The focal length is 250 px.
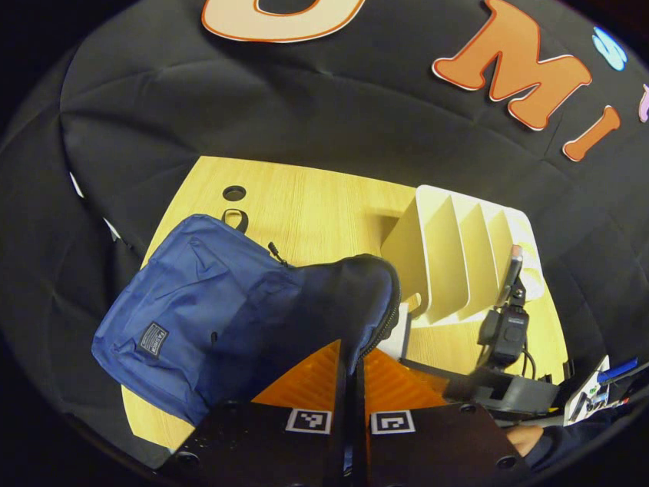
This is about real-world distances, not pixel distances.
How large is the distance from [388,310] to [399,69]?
45.8 cm

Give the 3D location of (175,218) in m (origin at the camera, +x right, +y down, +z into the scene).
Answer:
(-0.340, -0.063, 0.483)

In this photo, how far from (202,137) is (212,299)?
0.463 metres

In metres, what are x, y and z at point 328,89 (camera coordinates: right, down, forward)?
(0.000, -0.339, 0.392)

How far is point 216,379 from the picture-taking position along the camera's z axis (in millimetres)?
246

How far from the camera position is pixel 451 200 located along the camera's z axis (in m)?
0.427

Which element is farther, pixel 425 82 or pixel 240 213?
pixel 240 213

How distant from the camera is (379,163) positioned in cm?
60.7

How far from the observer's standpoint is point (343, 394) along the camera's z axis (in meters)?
0.085

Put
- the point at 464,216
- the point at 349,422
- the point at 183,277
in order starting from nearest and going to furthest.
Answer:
the point at 349,422 → the point at 183,277 → the point at 464,216

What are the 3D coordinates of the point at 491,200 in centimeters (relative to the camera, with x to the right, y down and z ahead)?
(60.6, -17.9, 73.5)

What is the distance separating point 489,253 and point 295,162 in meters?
0.530

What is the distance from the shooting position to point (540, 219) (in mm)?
789

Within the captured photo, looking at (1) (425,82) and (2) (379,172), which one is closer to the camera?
(1) (425,82)

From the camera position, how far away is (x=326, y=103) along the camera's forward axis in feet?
1.401

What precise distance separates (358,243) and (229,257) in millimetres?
290

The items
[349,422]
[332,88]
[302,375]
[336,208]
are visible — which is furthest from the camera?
[336,208]

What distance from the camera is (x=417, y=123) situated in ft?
1.501

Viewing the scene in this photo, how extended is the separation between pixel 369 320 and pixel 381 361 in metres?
0.029

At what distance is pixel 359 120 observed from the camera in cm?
46.7

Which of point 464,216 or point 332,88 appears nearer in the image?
point 332,88

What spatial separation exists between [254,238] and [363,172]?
0.360 metres

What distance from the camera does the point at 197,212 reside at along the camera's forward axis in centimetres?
50.8
